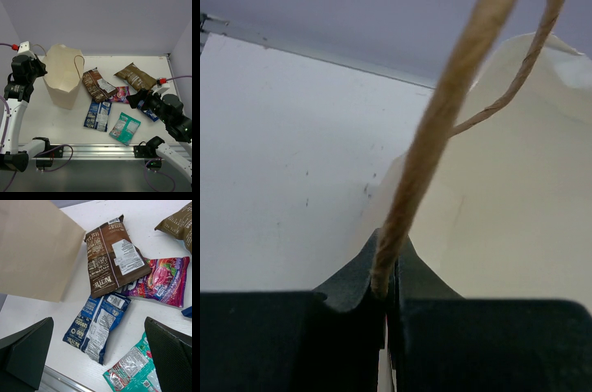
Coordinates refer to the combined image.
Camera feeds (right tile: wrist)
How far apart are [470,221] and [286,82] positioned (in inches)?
16.44

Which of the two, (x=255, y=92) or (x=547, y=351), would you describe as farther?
(x=255, y=92)

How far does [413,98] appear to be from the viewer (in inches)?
23.61

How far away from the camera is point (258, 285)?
0.431 metres

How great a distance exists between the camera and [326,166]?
511mm

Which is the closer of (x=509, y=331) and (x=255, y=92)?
(x=509, y=331)

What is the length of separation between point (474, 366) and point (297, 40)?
65.1 centimetres

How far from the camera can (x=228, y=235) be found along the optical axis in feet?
1.455

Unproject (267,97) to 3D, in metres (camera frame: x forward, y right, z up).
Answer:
(0.527, -0.211, 0.163)

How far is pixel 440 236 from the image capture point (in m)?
0.298

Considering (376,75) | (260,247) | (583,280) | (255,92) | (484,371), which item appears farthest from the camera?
(376,75)

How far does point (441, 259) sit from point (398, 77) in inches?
16.73

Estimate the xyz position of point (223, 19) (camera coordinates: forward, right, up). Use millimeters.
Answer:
(562, -302, 309)

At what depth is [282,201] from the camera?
18.75 inches

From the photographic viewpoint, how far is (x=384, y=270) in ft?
0.305

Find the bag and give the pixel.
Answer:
[548, 205]

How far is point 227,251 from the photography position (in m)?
0.436

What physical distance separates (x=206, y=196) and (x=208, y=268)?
101 mm
